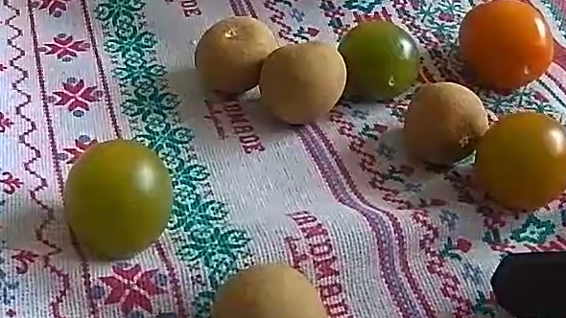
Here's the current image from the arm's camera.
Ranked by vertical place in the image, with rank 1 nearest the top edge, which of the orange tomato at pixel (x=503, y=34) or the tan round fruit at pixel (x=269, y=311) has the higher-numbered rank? The tan round fruit.
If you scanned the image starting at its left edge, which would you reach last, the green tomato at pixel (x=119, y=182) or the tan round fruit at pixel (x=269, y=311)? The tan round fruit.
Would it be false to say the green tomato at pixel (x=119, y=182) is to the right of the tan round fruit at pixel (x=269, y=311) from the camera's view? Yes.
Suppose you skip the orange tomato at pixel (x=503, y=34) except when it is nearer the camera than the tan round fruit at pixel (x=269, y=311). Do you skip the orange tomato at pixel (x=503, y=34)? Yes.
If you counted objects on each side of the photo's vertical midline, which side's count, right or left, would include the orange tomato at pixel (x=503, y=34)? Right.
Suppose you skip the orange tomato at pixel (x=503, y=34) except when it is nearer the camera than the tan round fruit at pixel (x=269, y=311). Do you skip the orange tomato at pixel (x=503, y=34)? Yes.
